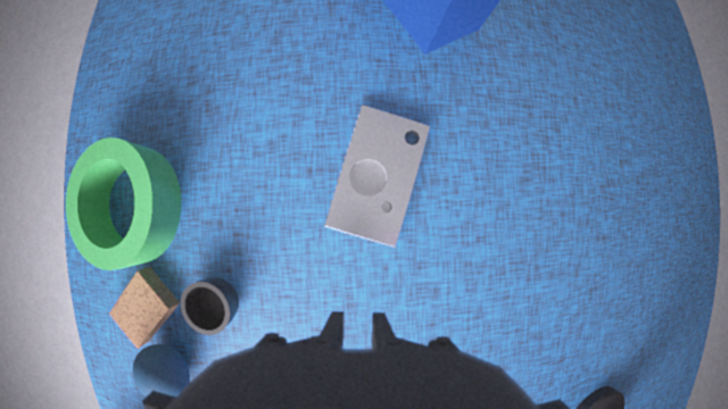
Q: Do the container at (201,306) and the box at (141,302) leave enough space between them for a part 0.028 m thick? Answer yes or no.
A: No
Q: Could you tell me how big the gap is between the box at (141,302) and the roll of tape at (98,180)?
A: 0.005 m
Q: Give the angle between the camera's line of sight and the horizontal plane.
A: 88 deg
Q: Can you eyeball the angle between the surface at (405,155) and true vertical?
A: 90 deg
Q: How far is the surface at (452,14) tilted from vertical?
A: 0 deg
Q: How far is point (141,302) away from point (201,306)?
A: 0.060 m
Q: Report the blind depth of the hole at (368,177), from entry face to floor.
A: 0.007 m
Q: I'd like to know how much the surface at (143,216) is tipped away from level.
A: 0 deg
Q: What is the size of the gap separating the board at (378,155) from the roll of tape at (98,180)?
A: 0.134 m
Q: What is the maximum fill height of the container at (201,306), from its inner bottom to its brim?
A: 0.026 m
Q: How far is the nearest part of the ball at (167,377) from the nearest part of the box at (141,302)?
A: 0.005 m
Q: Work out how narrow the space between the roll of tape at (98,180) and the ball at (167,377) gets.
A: 0.075 m
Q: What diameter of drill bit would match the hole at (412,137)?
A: 0.013 m
